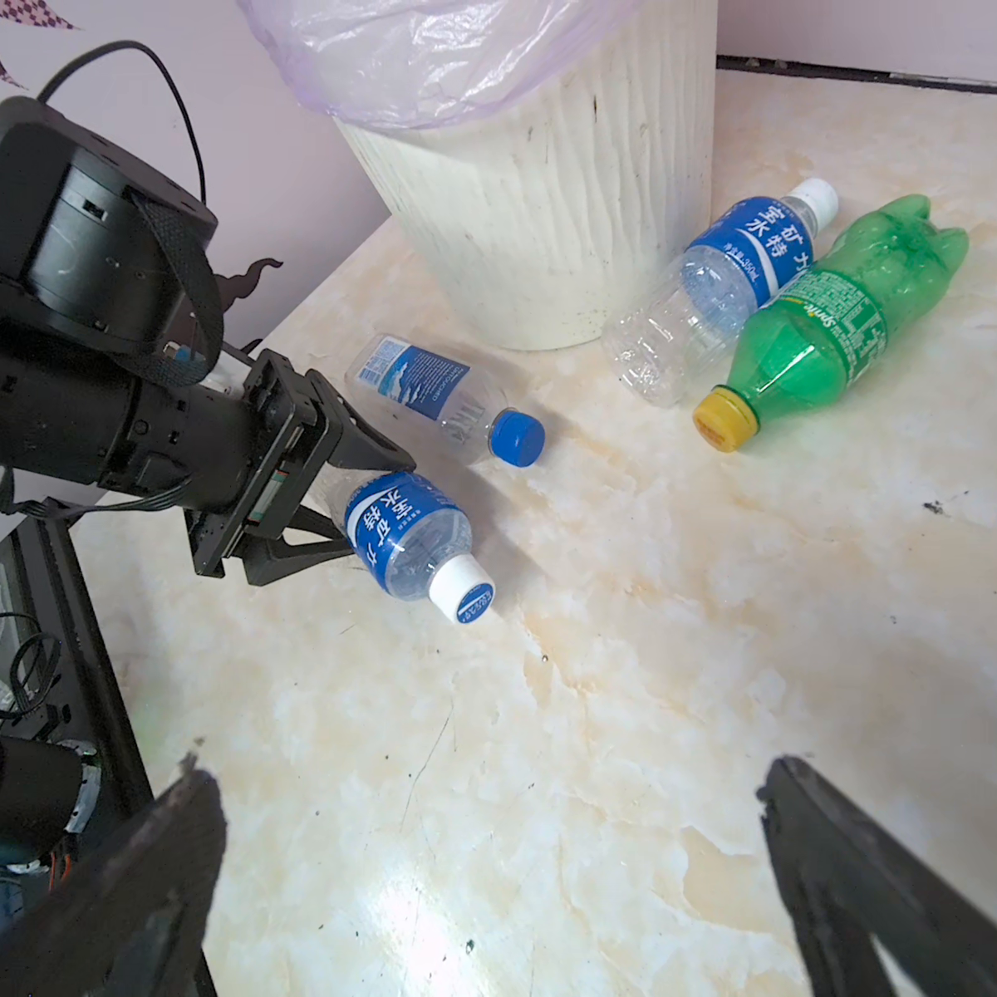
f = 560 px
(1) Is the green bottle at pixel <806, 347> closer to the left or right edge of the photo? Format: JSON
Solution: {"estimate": "right"}
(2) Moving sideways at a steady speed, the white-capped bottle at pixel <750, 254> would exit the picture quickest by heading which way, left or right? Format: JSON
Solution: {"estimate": "right"}
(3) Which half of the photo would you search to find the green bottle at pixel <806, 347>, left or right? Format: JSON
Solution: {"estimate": "right"}
